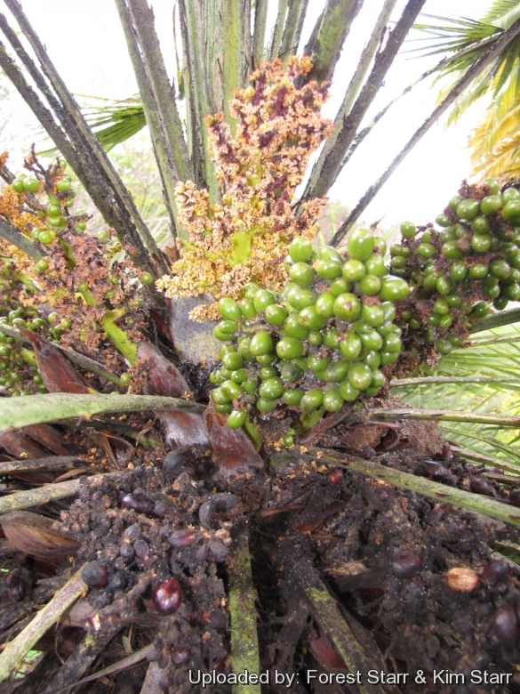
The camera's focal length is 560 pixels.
- gripper opening for the brown dried flower cluster near x=252, y=189: 97 mm
- the brown dried flower cluster near x=252, y=189 length: 191 mm
- the green stem near x=242, y=613 - width: 15 mm
- the dark purple fruit near x=506, y=624/the brown dried flower cluster near x=252, y=189 farther from lens: the brown dried flower cluster
- the dark purple fruit near x=506, y=624 span: 18 mm
- depth at the green stem near x=242, y=613: 321 mm
